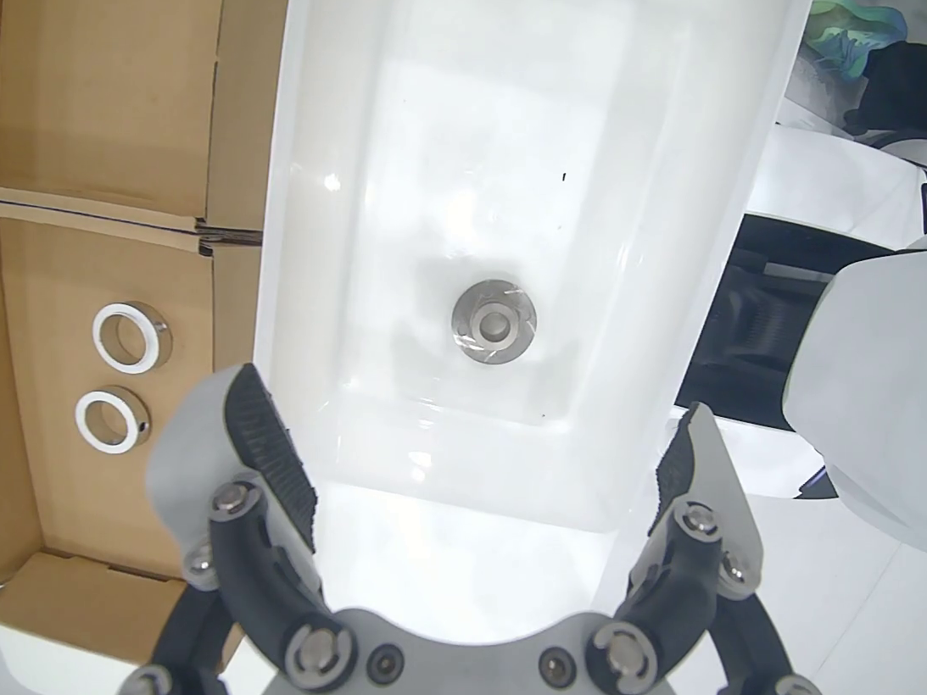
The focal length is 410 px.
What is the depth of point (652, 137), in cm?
24.2
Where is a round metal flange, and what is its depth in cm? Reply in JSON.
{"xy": [494, 319], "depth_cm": 25.5}
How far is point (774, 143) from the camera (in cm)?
53.7
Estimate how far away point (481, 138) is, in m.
0.242
